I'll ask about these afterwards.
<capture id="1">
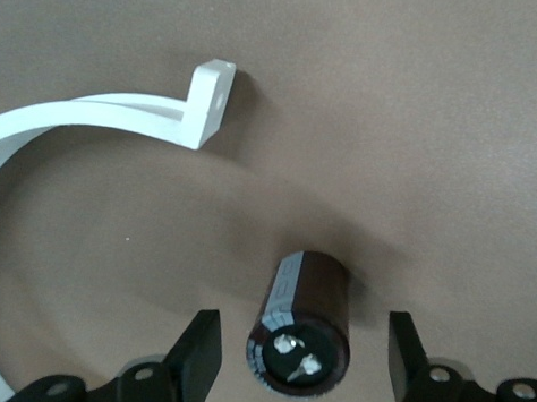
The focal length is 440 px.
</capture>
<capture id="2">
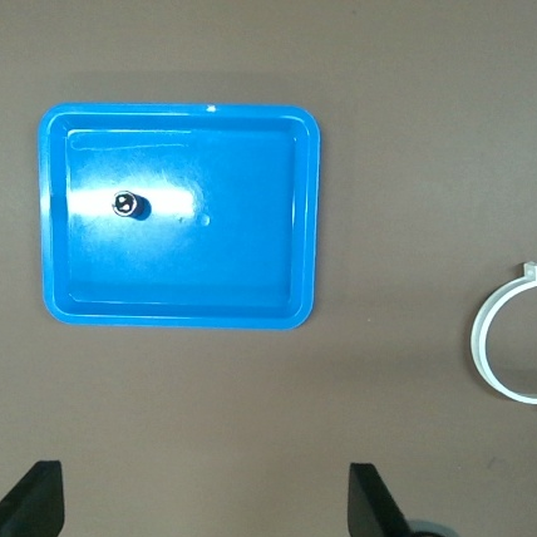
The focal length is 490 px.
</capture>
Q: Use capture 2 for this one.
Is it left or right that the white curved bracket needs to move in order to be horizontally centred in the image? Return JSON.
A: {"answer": "left"}
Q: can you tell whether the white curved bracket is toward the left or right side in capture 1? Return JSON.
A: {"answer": "left"}
